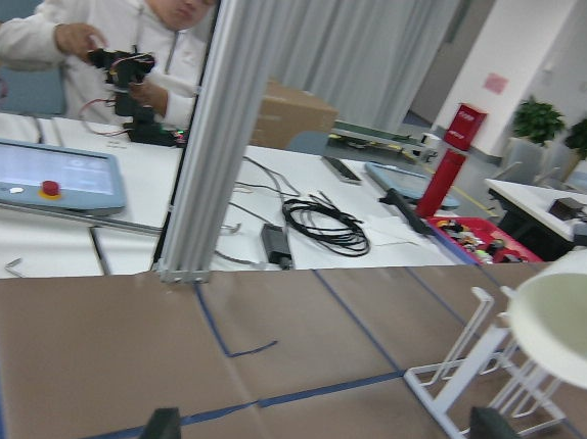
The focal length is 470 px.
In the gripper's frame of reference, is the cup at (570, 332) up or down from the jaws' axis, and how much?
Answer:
The up/down offset of the cup at (570, 332) from the tool axis, in the gripper frame, is 3.5 cm down.
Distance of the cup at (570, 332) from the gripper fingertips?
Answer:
The separation between the fingertips and the cup at (570, 332) measures 30.2 cm.
